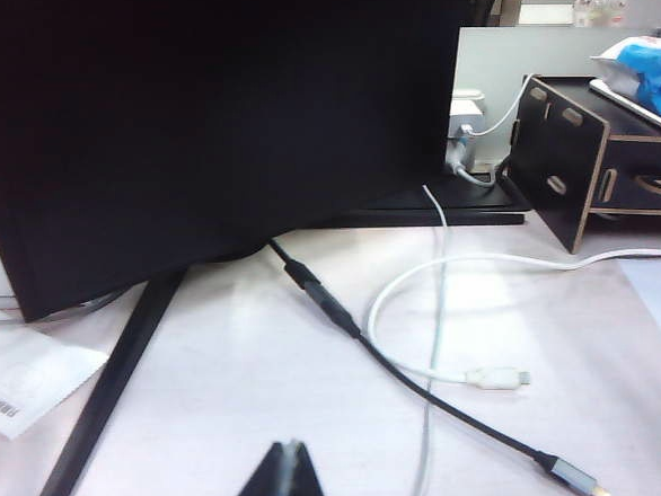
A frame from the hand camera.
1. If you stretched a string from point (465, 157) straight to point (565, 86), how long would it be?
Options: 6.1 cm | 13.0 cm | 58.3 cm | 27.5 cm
13.0 cm
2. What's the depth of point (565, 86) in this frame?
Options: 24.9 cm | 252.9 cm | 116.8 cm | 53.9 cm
53.9 cm
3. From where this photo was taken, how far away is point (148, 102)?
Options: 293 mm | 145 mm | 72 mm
293 mm
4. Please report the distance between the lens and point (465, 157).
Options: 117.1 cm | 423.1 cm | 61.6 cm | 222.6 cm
61.6 cm
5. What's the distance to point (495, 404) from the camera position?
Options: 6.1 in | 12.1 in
12.1 in
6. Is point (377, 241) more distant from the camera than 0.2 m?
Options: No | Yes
Yes
